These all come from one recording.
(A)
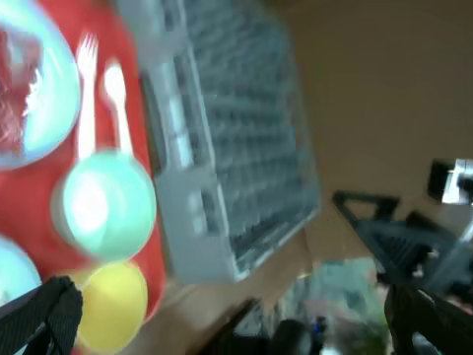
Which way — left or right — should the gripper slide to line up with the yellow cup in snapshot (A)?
Left
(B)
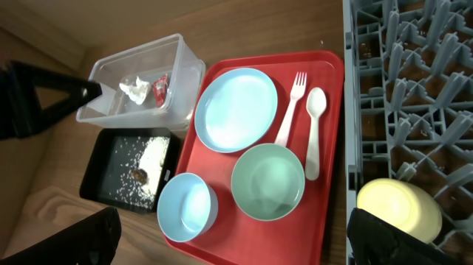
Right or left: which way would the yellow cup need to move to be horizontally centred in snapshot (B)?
Left
